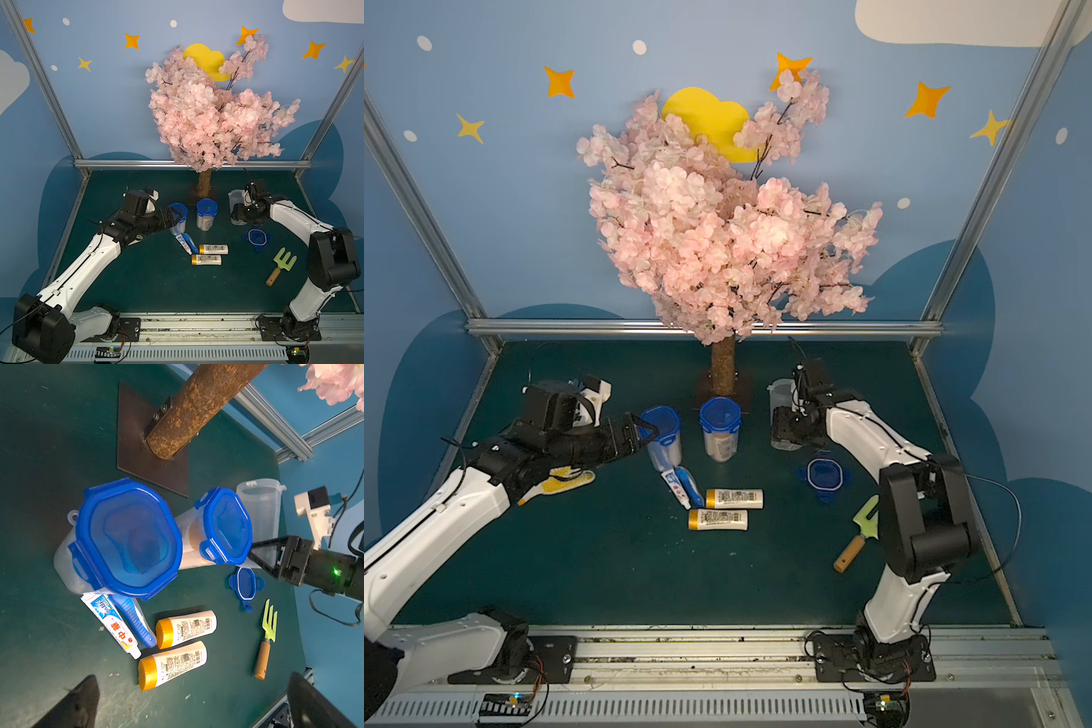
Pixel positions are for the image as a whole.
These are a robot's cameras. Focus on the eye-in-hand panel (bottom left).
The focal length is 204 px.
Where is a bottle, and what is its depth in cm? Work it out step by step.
Pixel: (186, 626)
Opposite edges: (182, 616), (189, 639)
Apparent size = √((189 - 182)² + (639 - 616)²) = 24 px
Real size ≈ 3.7 cm
Depth = focal length · real size / apparent size = 204 · 3.7 / 24 = 31.5 cm
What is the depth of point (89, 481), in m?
0.275
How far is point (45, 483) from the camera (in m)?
0.241
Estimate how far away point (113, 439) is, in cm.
30.5
